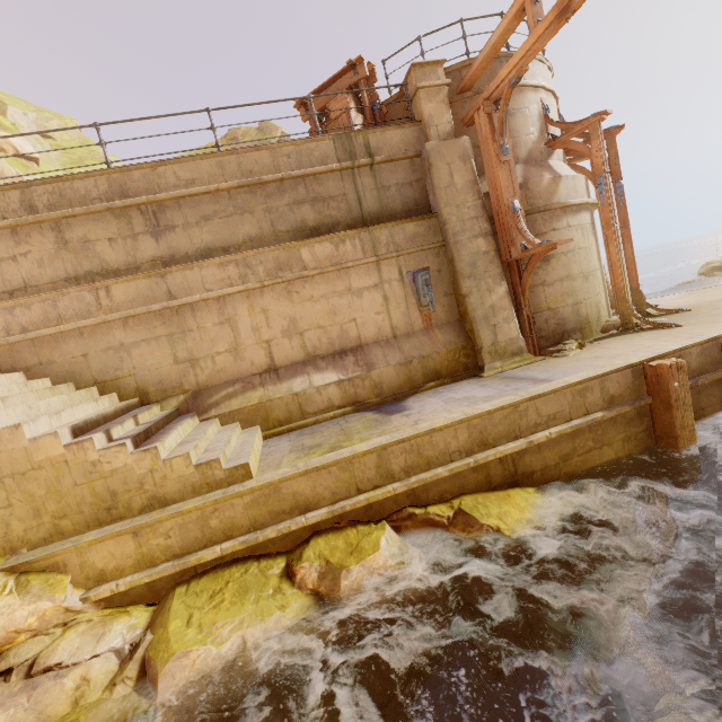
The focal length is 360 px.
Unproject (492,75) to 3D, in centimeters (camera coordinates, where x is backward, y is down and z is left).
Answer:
(-845, -670, -308)

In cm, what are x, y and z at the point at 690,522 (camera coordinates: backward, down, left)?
(-561, 252, -513)

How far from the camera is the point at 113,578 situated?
4.76 metres

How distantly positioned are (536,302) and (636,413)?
332cm

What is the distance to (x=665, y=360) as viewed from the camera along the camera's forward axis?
614 centimetres

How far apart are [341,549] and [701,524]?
552cm

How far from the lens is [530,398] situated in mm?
5855

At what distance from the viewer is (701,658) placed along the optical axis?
3799mm

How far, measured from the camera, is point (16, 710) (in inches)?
145

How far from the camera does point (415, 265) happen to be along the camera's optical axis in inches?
326

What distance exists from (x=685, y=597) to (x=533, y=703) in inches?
95.3

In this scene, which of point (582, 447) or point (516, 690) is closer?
point (516, 690)

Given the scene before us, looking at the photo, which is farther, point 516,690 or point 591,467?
point 591,467

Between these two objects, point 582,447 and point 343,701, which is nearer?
point 343,701

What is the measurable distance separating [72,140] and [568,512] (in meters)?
34.4

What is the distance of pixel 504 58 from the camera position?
847cm

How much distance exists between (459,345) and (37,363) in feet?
27.8

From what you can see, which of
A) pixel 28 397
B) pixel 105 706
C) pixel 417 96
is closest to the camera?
pixel 105 706

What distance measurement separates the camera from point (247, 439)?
6449 mm

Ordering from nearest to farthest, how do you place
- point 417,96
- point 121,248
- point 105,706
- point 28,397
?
1. point 105,706
2. point 28,397
3. point 121,248
4. point 417,96

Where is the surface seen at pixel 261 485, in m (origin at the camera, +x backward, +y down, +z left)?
(-5.05, 1.74, 1.40)

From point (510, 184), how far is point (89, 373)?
31.1 feet

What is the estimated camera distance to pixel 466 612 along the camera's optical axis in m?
5.05
